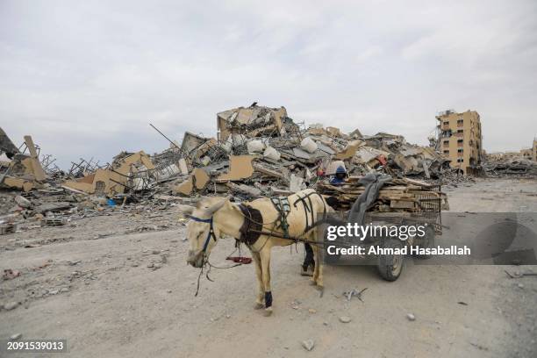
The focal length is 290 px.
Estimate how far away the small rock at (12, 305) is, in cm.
466.8
